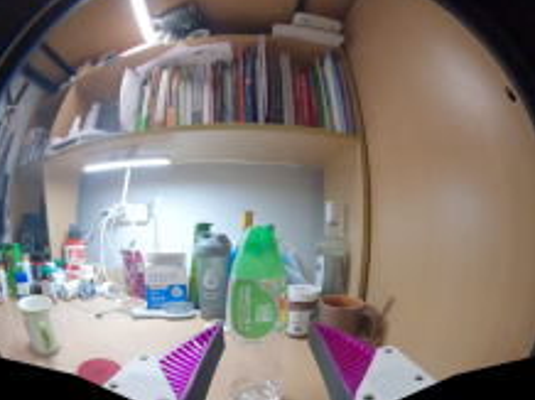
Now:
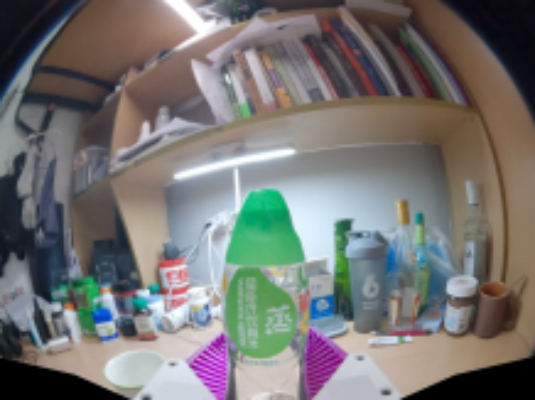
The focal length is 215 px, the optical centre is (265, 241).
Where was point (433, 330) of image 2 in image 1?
hidden
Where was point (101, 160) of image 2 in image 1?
[42, 142]
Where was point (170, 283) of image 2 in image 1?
[70, 259]
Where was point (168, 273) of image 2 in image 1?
[69, 250]
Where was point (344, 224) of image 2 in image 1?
[203, 226]
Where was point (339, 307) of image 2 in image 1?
[193, 296]
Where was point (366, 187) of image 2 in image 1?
[241, 199]
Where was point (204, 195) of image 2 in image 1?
[109, 186]
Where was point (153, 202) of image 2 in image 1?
[69, 186]
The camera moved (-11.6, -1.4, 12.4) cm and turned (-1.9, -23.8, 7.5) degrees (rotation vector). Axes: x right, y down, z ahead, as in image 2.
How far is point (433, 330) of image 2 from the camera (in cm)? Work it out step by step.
Same point in image 1: hidden, so can't triangulate
Estimated depth ≈ 30.5 cm
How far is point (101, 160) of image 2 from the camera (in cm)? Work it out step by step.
Same point in image 1: (42, 142)
Lens distortion: too large to triangulate
Estimated depth ≈ 56.2 cm
